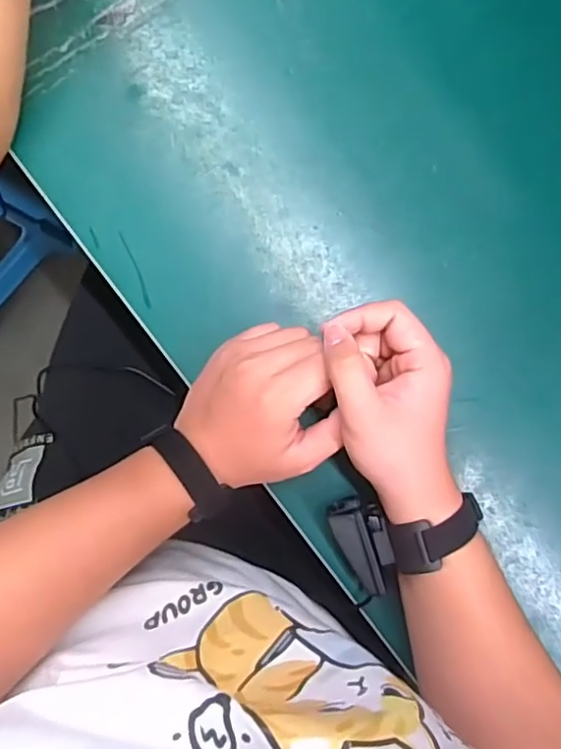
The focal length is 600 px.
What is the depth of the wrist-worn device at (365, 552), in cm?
43.7
